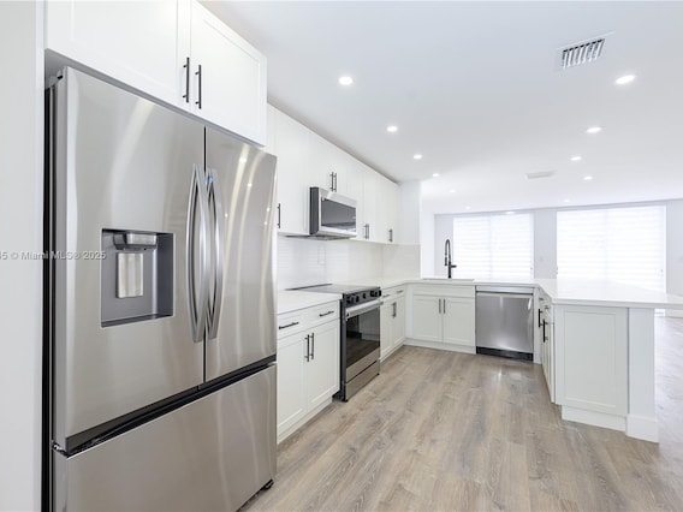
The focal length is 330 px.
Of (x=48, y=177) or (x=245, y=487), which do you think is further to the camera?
(x=245, y=487)

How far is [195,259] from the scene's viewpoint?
131 cm

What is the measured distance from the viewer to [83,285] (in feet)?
3.24

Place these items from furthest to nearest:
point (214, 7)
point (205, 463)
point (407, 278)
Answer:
1. point (407, 278)
2. point (214, 7)
3. point (205, 463)

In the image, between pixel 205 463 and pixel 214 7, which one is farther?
pixel 214 7

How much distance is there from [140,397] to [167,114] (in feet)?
3.36

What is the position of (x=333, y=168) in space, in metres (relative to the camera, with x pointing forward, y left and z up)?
(3.39, 0.08, 0.90)

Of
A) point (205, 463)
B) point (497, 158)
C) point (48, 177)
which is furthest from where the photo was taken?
point (497, 158)

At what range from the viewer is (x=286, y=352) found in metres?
2.14

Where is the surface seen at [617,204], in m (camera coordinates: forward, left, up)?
(7.36, -6.06, 1.13)

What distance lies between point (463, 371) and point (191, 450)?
3.03m

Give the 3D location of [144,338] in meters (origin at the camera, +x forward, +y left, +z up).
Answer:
(1.15, 0.69, -0.29)

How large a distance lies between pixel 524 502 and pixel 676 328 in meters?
6.37

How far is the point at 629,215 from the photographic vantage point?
288 inches

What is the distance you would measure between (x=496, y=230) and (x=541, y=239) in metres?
1.06

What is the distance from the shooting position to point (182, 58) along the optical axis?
55.6 inches

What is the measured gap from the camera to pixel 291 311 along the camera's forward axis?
7.10ft

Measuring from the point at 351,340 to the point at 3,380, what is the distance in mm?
2249

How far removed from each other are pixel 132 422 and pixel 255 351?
584 mm

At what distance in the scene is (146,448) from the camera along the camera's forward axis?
1154 mm

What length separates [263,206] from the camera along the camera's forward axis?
1670 mm

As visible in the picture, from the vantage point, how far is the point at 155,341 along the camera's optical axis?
1.18 meters

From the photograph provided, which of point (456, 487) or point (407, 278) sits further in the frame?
point (407, 278)
